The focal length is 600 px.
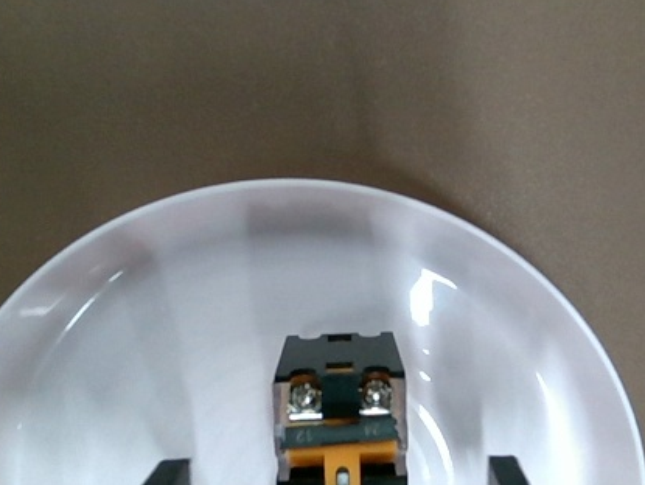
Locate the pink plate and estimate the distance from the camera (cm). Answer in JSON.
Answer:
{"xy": [66, 350], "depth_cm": 15.6}

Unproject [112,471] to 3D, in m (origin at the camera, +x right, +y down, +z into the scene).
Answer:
(-0.055, 0.061, 0.163)

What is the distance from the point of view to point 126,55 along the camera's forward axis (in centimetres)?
15.6

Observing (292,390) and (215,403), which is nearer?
(292,390)

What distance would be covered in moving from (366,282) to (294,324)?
2.2 centimetres

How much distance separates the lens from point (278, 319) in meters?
0.156

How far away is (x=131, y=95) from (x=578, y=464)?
15.1 cm

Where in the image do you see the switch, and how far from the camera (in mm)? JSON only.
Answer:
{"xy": [339, 467], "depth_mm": 131}

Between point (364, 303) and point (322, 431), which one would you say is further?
point (364, 303)

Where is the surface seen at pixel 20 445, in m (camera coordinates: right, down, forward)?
(-0.078, 0.053, 0.161)

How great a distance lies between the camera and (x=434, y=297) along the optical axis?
0.495 ft

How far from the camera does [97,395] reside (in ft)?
0.524

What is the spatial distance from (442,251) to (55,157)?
0.101 m

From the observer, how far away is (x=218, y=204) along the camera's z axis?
0.142 meters

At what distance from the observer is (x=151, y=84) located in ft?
0.513

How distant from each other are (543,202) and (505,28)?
0.046 metres

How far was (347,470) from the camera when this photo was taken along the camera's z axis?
0.429ft

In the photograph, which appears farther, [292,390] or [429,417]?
[429,417]

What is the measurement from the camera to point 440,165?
156mm
